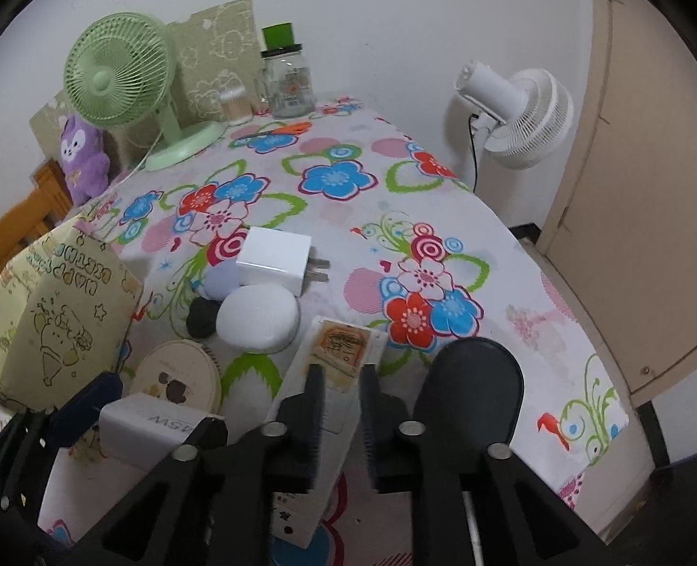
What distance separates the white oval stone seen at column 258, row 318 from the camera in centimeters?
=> 16.7
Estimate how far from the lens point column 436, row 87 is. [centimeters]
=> 59.2
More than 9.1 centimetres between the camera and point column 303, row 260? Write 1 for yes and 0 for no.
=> 1
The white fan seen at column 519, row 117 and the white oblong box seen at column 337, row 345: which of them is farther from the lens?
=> white fan
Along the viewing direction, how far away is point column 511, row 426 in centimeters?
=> 11.1
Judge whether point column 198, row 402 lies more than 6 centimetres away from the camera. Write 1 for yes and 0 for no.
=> 1
